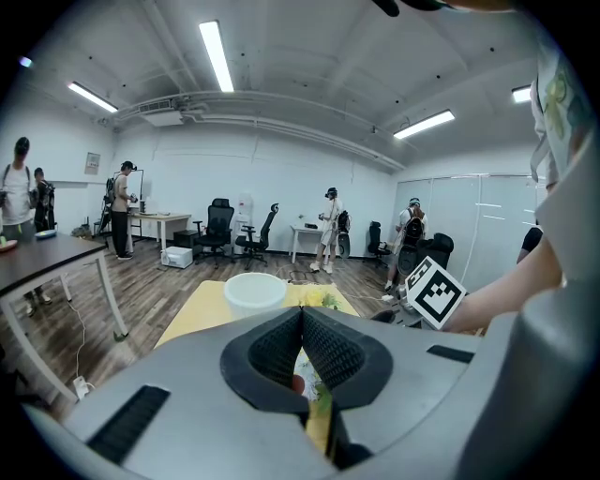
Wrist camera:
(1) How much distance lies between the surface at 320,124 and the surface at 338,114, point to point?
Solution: 1.7 ft
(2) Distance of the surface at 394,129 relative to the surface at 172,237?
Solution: 22.0 ft
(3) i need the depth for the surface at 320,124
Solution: 10.0 ft
